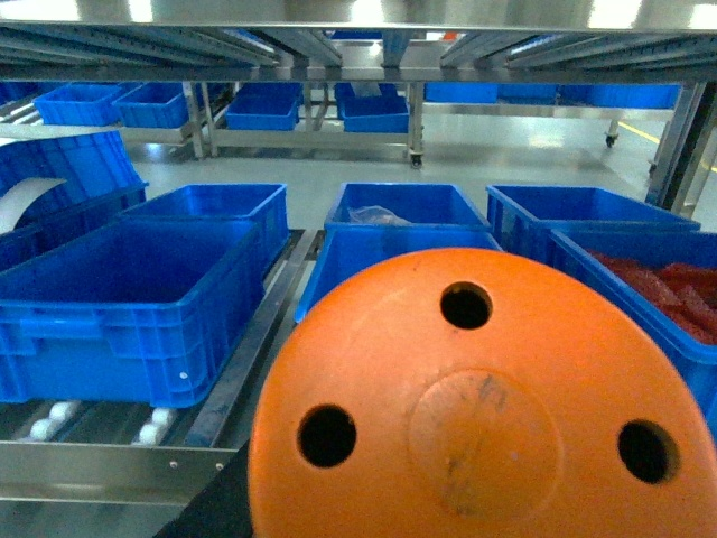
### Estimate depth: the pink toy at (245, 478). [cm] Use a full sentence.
I can't find the pink toy in this picture.

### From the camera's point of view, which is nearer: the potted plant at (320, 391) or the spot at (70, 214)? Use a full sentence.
I don't see the potted plant anywhere in the frame.

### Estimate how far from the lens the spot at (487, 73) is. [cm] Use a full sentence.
Seen from the camera, the spot at (487, 73) lies at a depth of 115.1 cm.

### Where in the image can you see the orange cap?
(482, 416)

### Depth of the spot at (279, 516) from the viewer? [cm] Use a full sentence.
The camera's distance to the spot at (279, 516) comes out to 7.0 cm.

